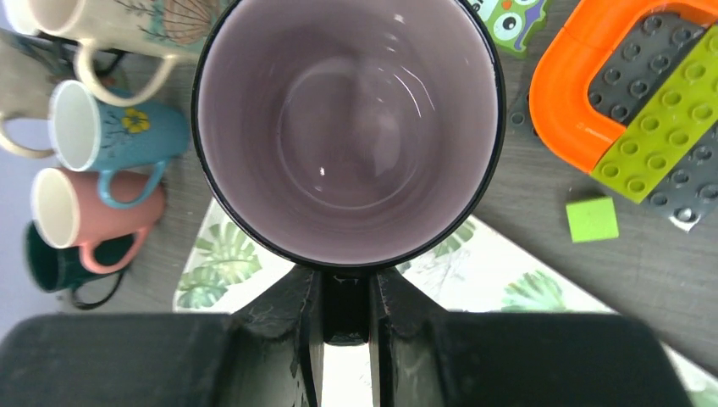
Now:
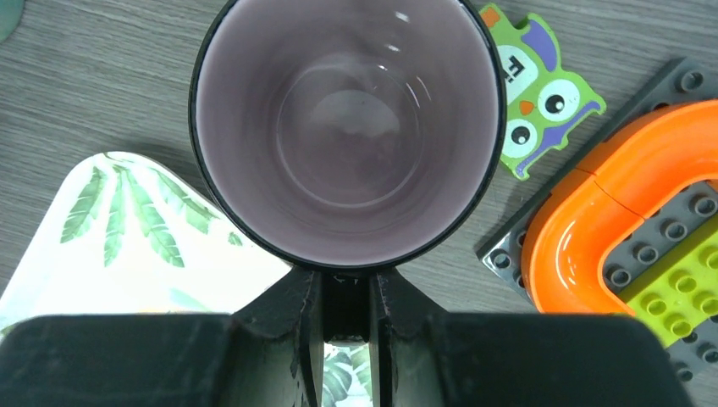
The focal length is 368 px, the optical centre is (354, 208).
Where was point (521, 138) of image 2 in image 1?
[510, 25]
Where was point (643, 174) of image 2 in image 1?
[603, 18]
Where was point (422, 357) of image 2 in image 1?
on the gripper
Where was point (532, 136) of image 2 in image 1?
[518, 20]
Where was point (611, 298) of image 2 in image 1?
[602, 120]
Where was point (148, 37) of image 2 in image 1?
hidden
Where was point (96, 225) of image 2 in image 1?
hidden
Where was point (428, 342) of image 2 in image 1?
on the gripper
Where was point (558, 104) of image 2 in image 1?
out of view
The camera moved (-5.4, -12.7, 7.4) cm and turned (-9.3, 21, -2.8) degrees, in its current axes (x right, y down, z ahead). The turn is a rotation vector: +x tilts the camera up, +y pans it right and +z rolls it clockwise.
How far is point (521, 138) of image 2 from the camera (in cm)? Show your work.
Same point in image 1: (510, 25)
Lens distortion: small
With the camera's turn undone = (510, 25) rotated by (9.3, -21, 2.8) degrees = (384, -31)
Disparity in y = -31 − 138 = -169 px
Pixels from centre = -31 − 208 = -239 px
Depth = (focal length × move down − pixels from centre × move ahead) ÷ disparity = (368 × (-12.7) − (-239) × 7.4) ÷ (-169) = (-4673.6 − (-1768.6)) ÷ (-169) = -2905 ÷ (-169) = 17.2 cm
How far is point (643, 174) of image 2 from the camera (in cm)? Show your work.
Same point in image 1: (603, 18)
Lens distortion: small
With the camera's turn undone = (603, 18) rotated by (9.3, -21, 2.8) degrees = (462, -16)
Disparity in y = -16 − 174 = -190 px
Pixels from centre = -16 − 208 = -224 px
Depth = (focal length × move down − pixels from centre × move ahead) ÷ disparity = (368 × (-12.7) − (-224) × 7.4) ÷ (-190) = (-4673.6 − (-1657.6)) ÷ (-190) = -3016 ÷ (-190) = 15.9 cm
